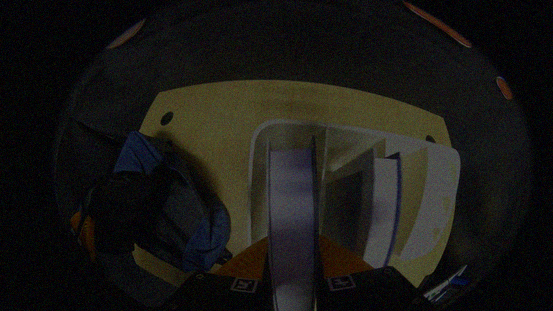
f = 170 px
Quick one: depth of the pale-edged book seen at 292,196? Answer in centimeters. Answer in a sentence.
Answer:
The pale-edged book seen at 292,196 sits 12 cm from the camera.
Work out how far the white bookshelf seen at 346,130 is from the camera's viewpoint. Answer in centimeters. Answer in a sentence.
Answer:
In this image, the depth of the white bookshelf seen at 346,130 is roughly 19 cm.
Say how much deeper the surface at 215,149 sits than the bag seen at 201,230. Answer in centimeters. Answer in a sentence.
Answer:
From the camera, the surface at 215,149 is more distant than the bag seen at 201,230 by 9 cm.
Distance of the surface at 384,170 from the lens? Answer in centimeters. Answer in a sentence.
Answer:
Relative to the camera, the surface at 384,170 sits at a depth of 12 cm.
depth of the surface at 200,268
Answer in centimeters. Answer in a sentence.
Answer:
The photo places the surface at 200,268 at a depth of 29 cm.
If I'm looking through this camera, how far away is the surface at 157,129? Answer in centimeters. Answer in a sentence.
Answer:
From where the picture was taken, the surface at 157,129 is about 45 cm away.
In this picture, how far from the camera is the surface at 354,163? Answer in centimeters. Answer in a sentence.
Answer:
The surface at 354,163 is at a depth of 17 cm.
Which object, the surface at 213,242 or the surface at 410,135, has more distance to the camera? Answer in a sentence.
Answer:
Given the surface at 213,242 and the surface at 410,135, the farther one from the lens is the surface at 410,135.
